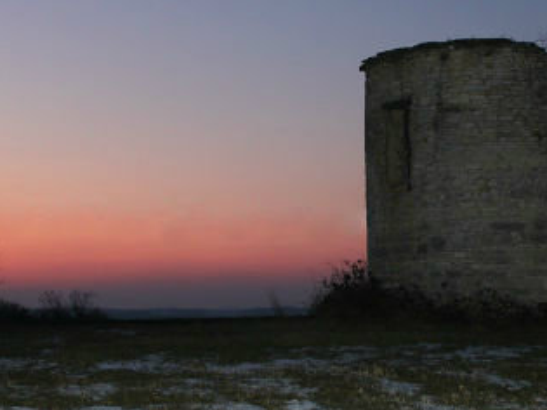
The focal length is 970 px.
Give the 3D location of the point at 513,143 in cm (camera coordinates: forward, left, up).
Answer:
(2140, -540, 139)

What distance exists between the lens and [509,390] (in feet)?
35.6

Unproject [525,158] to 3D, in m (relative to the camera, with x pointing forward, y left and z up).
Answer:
(21.34, -5.67, 1.04)

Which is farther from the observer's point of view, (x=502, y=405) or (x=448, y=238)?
(x=448, y=238)

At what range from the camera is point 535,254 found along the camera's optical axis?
2110 centimetres

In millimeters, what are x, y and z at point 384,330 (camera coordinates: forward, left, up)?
(19712, -2282, -2588)

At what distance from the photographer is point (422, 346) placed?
1650 centimetres

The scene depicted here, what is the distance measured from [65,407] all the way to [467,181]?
1354cm

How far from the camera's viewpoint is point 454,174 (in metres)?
21.6

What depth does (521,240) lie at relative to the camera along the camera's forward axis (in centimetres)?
2109

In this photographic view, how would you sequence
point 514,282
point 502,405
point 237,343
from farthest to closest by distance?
point 514,282 > point 237,343 > point 502,405

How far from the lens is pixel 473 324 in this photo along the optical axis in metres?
20.6

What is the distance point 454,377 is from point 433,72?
11.6 metres

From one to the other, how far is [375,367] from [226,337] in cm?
632

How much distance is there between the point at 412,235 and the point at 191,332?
552cm

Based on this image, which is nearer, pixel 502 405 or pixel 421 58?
pixel 502 405

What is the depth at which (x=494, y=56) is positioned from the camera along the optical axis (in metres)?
21.7

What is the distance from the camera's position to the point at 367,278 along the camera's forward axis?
23277mm

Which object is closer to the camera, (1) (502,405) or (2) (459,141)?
(1) (502,405)

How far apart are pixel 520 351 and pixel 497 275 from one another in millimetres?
5605

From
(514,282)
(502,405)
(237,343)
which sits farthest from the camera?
(514,282)

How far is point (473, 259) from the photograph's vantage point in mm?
21250

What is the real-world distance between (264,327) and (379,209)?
4205mm
